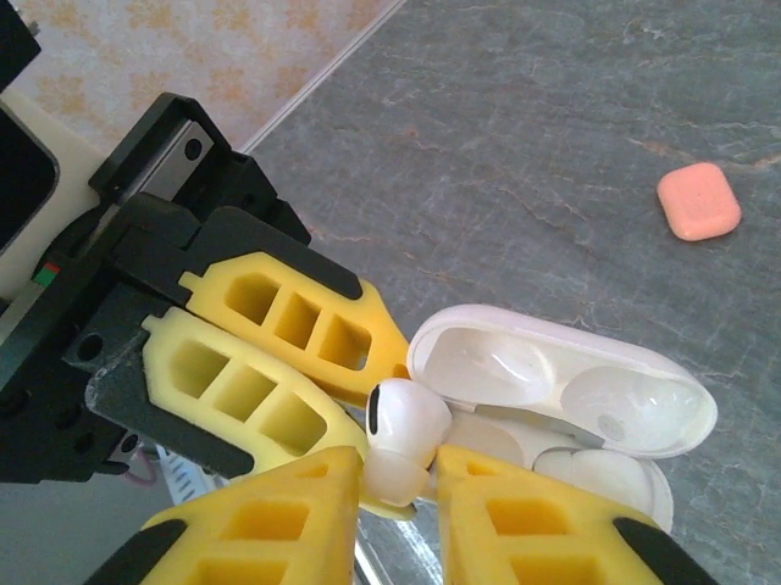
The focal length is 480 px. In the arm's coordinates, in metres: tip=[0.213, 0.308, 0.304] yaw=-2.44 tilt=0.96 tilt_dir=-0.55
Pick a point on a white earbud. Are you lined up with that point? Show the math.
White earbud: pixel (398, 422)
Going straight down, the gripper lands at: (397, 467)
Gap right in the picture: about 0.001 m
Gap up in the picture: about 0.008 m
Picture right, in the arm's axes = (cos(yaw), sin(yaw)) = (cos(-2.44), sin(-2.44)) = (-0.764, -0.645)
Picture up, in the arm's axes = (-sin(yaw), cos(yaw)) = (0.645, -0.764)
Move = gap right * picture right + gap up * picture up = 0.001 * (-0.764, -0.645) + 0.008 * (0.645, -0.764) = (0.004, -0.007) m
Goal = tip + move = (0.213, 0.308) + (0.004, -0.007) = (0.217, 0.301) m
Distance to move = sqrt(0.004^2 + (-0.007)^2) = 0.008 m
Lined up (within 0.02 m)? 0.008 < 0.02, so yes
